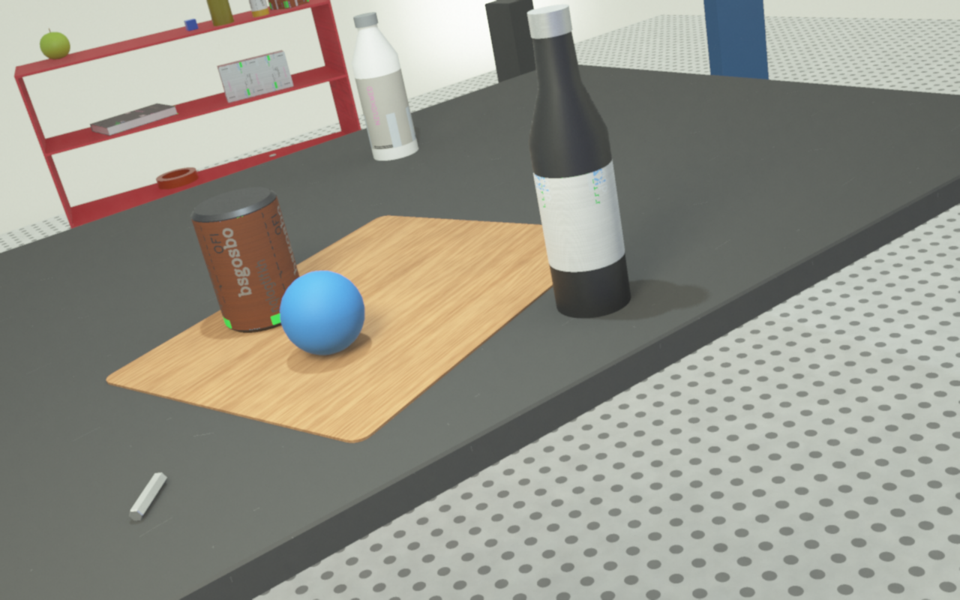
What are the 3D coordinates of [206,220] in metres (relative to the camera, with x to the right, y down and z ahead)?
(-0.226, -0.066, 0.828)

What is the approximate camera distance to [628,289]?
30.99 inches

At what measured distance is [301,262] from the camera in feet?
3.342

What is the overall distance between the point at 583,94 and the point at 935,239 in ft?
8.039

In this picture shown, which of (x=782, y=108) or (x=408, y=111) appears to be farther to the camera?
(x=408, y=111)

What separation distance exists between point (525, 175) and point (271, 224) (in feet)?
1.254

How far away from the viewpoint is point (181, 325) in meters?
0.922

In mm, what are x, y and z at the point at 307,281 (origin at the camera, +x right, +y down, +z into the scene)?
(-133, -14, 773)

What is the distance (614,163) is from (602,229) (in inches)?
15.34

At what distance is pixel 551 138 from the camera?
2.377 feet

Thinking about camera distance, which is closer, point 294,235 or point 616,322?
point 616,322

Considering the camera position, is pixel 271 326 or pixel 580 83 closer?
pixel 580 83

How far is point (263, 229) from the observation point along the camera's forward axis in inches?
33.02

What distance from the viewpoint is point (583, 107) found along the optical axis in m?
0.723

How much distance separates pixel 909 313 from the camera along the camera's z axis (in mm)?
2493

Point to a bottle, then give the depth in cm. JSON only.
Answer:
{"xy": [574, 177], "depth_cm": 73.1}

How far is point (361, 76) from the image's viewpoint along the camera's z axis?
4.186 ft
